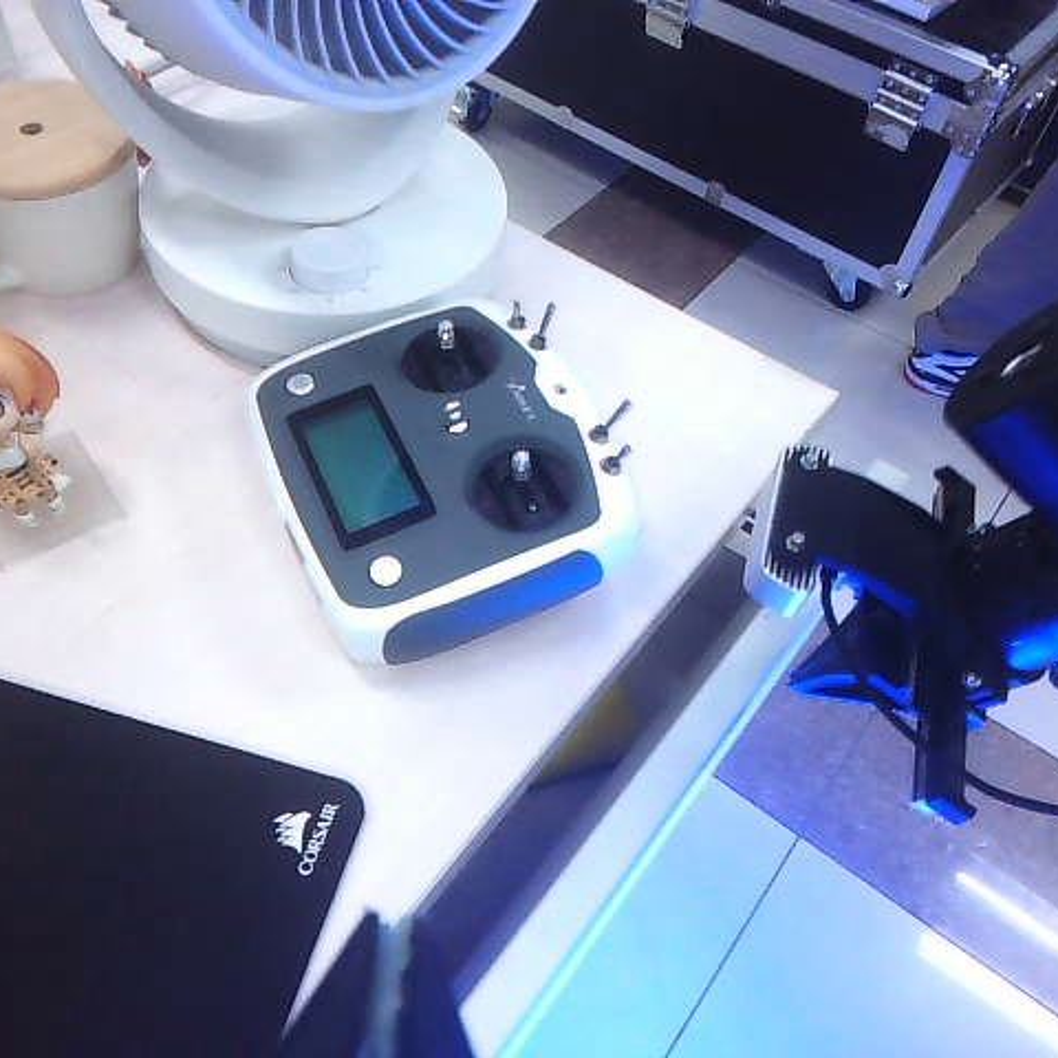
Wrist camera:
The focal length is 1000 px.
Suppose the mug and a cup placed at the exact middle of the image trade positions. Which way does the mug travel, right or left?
right

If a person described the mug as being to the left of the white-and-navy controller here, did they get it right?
yes

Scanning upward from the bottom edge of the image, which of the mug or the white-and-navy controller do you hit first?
the white-and-navy controller

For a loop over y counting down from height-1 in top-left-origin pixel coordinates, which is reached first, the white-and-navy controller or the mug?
the white-and-navy controller

